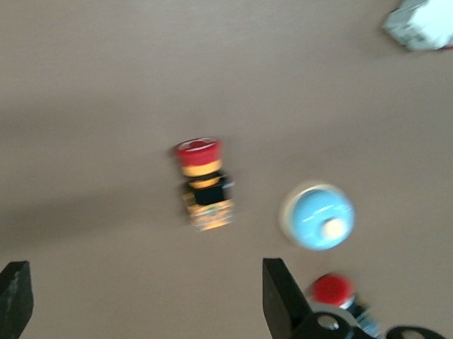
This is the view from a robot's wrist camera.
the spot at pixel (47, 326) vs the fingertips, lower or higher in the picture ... Lower.
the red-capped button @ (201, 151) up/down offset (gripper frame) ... Up by 0.016 meters.
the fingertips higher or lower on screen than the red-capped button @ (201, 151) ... Lower.
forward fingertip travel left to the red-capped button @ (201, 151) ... 0.173 meters.
